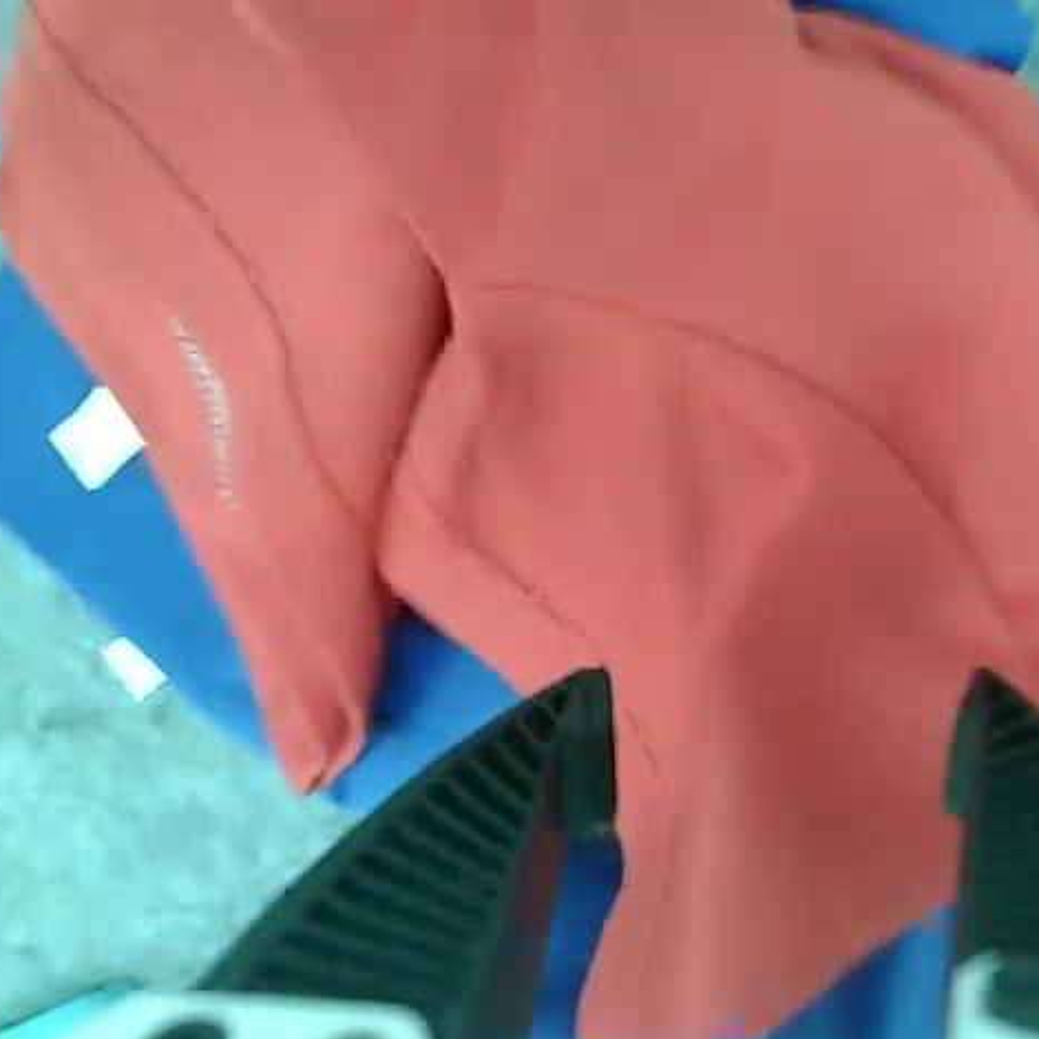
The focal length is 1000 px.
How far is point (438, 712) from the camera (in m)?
0.184
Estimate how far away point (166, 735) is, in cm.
20.1
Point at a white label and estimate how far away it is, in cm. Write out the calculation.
Pixel: (93, 436)
Endpoints: (73, 413), (121, 465)
Size in the image = sqrt((121 - 73)^2 + (465 - 413)^2) = 71 px
Real size: about 1.2 cm
Distance = focal length * real size / size in the image = 1000 * 1.2 / 71 = 16.9 cm
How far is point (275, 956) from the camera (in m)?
0.082
